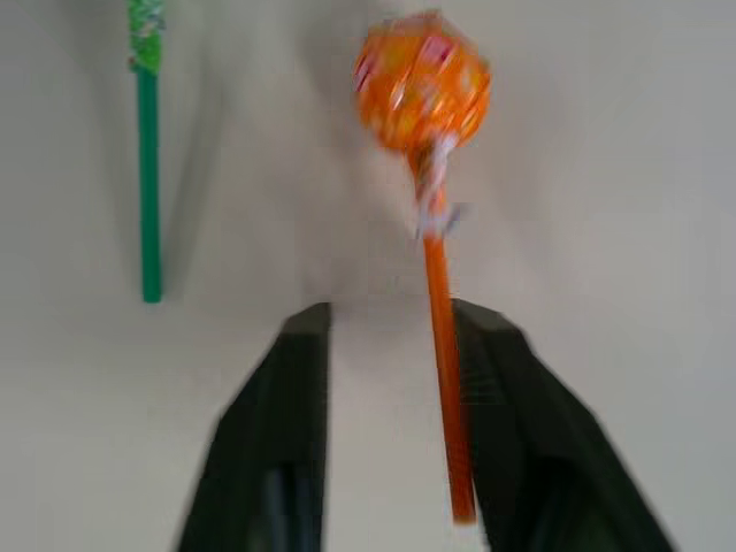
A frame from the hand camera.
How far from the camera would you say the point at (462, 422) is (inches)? about 3.3 in
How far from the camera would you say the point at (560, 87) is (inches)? about 4.0 in
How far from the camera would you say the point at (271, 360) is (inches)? about 2.9 in
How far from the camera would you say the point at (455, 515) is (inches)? about 3.3 in
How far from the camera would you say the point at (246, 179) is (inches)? about 4.0 in
